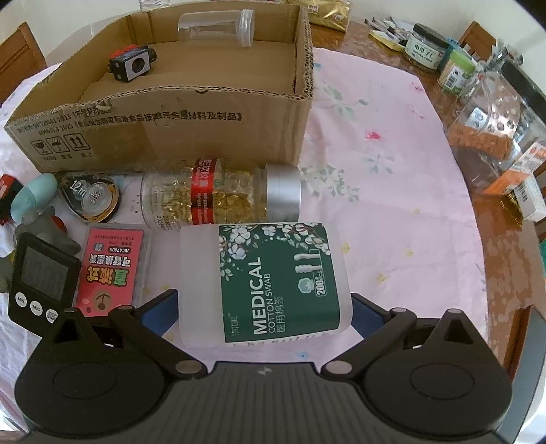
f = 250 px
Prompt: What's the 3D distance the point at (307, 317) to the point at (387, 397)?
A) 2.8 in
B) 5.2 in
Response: A

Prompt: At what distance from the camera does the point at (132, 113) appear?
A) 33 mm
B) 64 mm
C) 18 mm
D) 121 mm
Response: D

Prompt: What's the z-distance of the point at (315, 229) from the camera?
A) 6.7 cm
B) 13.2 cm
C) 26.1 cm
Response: B

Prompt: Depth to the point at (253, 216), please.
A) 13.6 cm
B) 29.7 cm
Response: A

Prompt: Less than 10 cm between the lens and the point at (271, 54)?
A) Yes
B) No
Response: B

